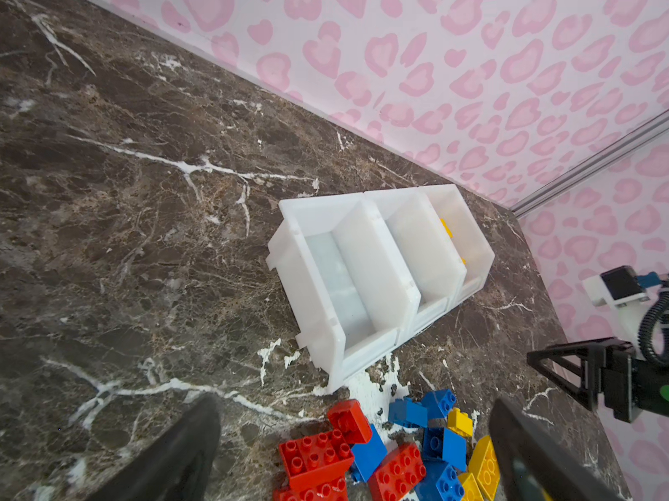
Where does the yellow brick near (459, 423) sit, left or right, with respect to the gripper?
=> Right, that's it.
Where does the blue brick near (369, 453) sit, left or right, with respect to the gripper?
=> Right, that's it.
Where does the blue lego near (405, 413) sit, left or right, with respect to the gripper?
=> Right, that's it.
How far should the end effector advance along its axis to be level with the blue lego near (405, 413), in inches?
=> Something like 5.7 in.
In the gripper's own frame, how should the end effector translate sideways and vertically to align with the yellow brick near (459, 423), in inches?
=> Go 5.5 in to the right and 10.7 in down.
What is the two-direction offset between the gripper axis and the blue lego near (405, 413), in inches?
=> To center the blue lego near (405, 413) on the tool axis, the gripper moves 2.3 in to the right and 8.1 in down.
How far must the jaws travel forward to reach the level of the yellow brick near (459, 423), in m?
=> 0.175 m ahead.
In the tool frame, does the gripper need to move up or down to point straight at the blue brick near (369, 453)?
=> In the gripper frame, the vertical direction toward the blue brick near (369, 453) is down.
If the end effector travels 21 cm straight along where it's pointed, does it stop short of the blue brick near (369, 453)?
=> no
